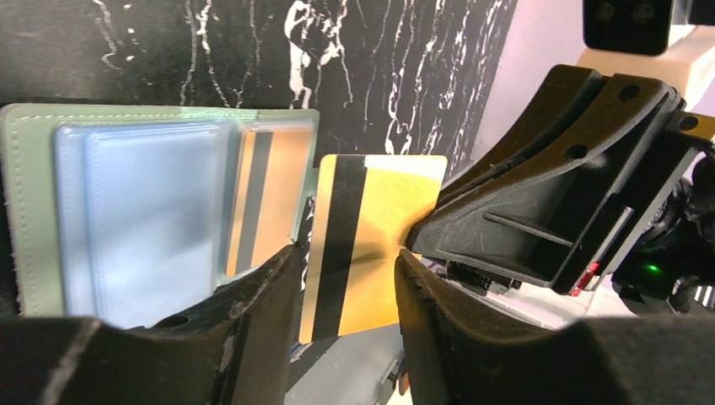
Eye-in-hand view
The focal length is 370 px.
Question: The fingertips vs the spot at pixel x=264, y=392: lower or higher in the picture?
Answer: higher

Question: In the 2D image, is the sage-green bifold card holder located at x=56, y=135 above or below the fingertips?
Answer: above

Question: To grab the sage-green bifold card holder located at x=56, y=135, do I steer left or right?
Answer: left

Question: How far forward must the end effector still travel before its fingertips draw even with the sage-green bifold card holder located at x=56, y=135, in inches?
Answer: 0.5 inches

